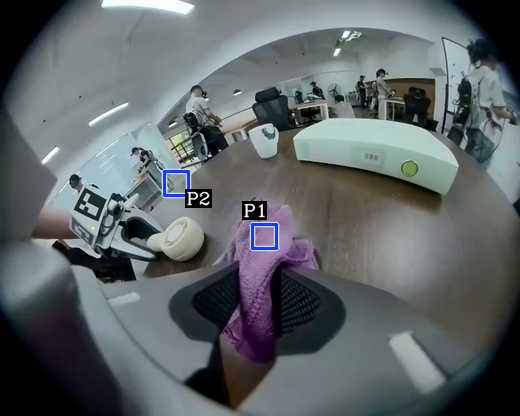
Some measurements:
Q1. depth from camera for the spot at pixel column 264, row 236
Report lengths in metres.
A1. 0.096 meters.

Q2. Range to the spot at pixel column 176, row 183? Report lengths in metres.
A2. 3.471 meters.

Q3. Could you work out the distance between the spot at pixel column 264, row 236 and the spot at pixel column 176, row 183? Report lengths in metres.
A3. 4.368 meters.

